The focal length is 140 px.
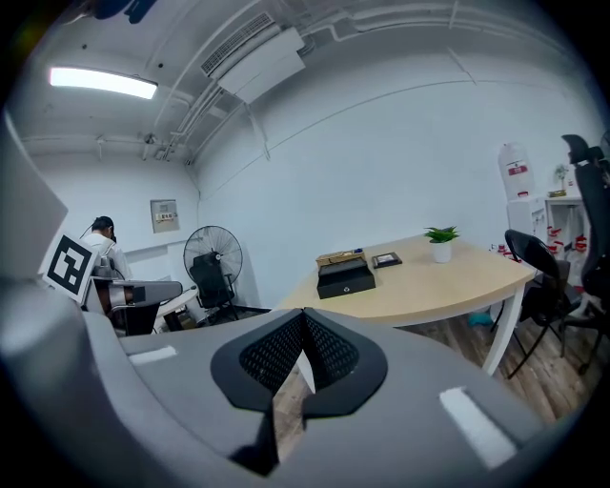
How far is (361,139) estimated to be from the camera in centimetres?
112.9

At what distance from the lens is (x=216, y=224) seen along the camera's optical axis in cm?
225.1

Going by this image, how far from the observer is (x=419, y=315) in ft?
1.024

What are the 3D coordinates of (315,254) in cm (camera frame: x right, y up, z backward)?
(10.4, -14.5, -152.4)

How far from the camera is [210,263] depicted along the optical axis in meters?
1.563

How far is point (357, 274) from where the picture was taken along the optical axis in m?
0.649

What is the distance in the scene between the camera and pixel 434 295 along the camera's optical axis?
334mm

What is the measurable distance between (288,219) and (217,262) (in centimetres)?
98.5

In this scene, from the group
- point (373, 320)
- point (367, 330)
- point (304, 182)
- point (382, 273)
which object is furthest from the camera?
point (304, 182)

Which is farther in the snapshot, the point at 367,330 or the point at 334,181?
the point at 334,181

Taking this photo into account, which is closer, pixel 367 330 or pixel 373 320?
pixel 367 330

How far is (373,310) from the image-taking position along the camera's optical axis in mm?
399

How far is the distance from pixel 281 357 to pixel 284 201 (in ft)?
5.282

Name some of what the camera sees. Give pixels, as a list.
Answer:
- box (344,276)

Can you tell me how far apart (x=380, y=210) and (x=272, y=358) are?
1345 mm

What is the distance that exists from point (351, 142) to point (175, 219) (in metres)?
2.894

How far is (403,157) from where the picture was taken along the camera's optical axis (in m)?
1.011

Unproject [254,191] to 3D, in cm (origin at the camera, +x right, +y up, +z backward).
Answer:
(-68.0, 64.4, -176.2)
